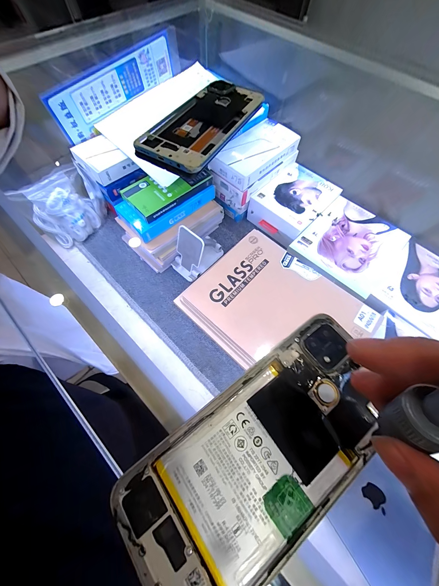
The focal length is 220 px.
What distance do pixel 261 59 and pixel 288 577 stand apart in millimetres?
1157

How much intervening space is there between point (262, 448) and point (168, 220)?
422 millimetres

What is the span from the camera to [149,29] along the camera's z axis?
1.375 feet

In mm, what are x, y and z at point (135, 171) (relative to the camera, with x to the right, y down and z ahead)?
(-176, -256, 463)

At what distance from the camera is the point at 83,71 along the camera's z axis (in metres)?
0.376

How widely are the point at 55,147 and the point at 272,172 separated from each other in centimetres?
47.5

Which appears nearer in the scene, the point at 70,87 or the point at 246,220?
the point at 70,87

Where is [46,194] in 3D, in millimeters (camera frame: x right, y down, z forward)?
(-341, -195, 435)

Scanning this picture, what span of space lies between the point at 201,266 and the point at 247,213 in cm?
18.4

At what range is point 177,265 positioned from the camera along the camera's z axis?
482 millimetres

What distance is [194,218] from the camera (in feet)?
1.569

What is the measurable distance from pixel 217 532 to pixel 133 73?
673 millimetres

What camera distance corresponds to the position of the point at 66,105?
15.54 inches

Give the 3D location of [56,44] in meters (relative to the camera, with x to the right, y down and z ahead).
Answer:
(-0.251, -0.382, 0.338)

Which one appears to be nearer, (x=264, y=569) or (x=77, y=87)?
(x=264, y=569)

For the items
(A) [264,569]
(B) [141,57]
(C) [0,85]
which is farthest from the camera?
(B) [141,57]

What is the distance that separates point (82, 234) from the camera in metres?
0.491

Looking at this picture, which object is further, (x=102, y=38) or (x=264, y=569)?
(x=102, y=38)

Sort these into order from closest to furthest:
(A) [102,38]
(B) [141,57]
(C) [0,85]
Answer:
(C) [0,85]
(A) [102,38]
(B) [141,57]

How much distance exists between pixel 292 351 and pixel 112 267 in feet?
1.481

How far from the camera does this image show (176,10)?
41.7cm

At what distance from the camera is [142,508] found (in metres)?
0.107

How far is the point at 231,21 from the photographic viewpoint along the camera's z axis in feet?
1.684
